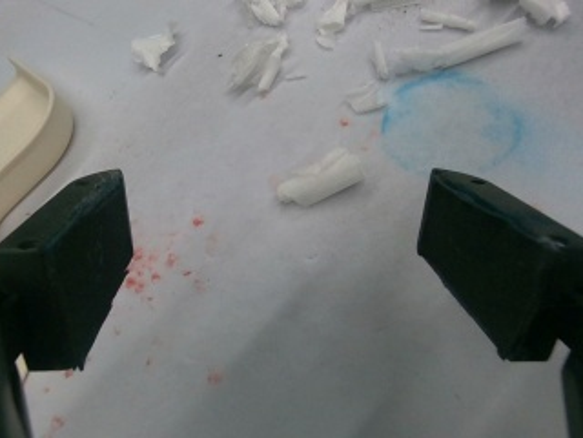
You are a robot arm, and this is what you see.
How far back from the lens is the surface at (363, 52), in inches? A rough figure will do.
7
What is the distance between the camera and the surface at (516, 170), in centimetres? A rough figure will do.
13
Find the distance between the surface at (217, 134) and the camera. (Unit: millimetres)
172
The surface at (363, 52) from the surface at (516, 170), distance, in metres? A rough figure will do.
0.08
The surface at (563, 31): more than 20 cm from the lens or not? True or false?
false
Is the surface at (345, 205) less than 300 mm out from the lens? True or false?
true
